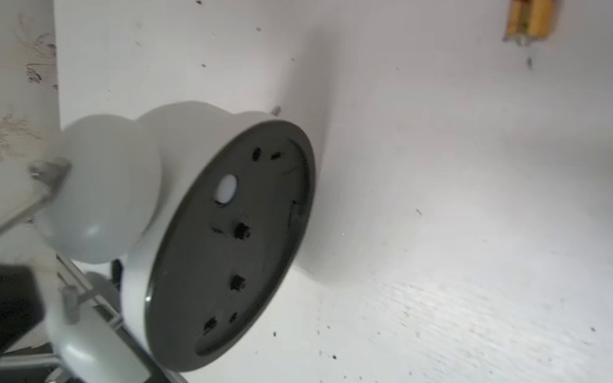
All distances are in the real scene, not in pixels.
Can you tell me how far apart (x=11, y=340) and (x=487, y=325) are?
0.177m

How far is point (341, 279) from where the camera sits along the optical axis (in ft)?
0.747

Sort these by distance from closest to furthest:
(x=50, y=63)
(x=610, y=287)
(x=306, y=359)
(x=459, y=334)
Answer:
(x=610, y=287) < (x=459, y=334) < (x=306, y=359) < (x=50, y=63)

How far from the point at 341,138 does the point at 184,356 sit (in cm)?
12.7

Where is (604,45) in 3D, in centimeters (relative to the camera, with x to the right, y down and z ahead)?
(10.1, -4.6, 13.2)

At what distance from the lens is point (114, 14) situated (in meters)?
0.434

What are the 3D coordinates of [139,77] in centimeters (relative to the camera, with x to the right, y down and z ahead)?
(-16.1, -10.3, 40.1)

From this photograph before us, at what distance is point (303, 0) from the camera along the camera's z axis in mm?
232

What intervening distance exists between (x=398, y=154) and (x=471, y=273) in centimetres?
6.1

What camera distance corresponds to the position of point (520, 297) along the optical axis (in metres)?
0.158

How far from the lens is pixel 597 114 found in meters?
0.135

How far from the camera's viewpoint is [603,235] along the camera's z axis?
0.136 meters

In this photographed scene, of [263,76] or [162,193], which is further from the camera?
[263,76]

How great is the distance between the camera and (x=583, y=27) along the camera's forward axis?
5.36 inches

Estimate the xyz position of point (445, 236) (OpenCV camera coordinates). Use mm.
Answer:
(63, 19, 180)

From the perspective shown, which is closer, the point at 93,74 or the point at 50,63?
the point at 93,74

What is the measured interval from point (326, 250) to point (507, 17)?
141mm

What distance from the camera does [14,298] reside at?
131 mm

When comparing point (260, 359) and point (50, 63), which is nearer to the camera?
point (260, 359)

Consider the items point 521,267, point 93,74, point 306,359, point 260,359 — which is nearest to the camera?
point 521,267

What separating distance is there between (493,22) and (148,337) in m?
0.177

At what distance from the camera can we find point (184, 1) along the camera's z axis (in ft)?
1.076

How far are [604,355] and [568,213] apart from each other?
49 mm
